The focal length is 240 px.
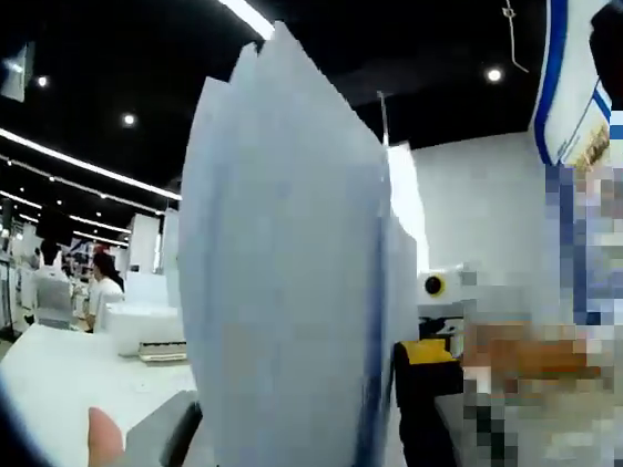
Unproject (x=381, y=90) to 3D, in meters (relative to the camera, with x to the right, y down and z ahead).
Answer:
(0.745, -1.592, 2.152)

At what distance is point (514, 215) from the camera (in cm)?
167.9

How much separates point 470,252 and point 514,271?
53.1 cm

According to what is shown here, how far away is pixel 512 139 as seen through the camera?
1.771m

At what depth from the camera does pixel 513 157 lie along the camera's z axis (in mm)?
1748

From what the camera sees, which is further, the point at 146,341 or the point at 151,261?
the point at 151,261

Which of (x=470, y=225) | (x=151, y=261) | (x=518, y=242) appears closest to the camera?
(x=518, y=242)

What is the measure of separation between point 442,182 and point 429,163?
0.316m

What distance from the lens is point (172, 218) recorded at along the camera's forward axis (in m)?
1.065

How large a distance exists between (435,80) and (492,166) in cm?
114.8

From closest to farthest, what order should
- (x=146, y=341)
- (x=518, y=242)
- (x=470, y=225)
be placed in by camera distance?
(x=146, y=341), (x=518, y=242), (x=470, y=225)

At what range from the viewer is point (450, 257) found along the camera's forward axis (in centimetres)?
210.1

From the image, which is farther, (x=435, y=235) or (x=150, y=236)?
(x=150, y=236)

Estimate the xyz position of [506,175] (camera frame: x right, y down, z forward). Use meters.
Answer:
(2.057, -0.642, 1.805)

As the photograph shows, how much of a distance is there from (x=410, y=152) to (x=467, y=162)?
2.550 ft

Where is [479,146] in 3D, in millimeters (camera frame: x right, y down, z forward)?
(1932, -1036, 2078)

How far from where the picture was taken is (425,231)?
235.6cm

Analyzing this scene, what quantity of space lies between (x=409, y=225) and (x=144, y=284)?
252.9cm

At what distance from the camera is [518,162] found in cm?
170.3

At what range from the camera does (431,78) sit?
1.861 m

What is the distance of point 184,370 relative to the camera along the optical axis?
51.9 centimetres

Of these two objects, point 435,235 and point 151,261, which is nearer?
point 435,235

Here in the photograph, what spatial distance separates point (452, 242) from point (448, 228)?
16.6 centimetres
